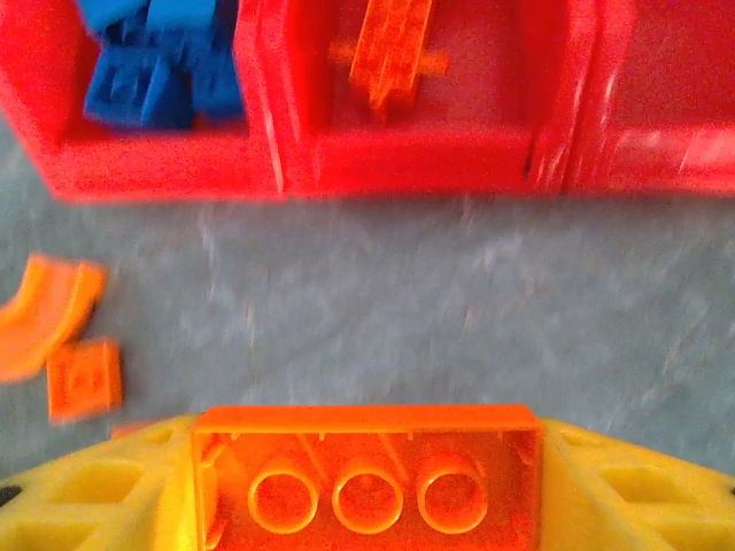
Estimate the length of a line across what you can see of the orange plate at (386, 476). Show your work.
Physical span ≈ 6.3 cm
Edge pixels: (195, 478), (539, 478)
Apparent span = 539 - 195 = 344 px
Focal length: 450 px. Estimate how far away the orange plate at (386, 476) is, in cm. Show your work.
Depth = focal length · physical span / apparent span = 450 · 6.3 / 344 = 8.2 cm
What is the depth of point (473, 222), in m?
0.223
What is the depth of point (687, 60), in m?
0.225
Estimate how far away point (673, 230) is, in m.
0.211
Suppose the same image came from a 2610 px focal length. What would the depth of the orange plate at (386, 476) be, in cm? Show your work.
Depth = focal length · physical span / apparent span = 2610 · 6.3 / 344 = 47.8 cm
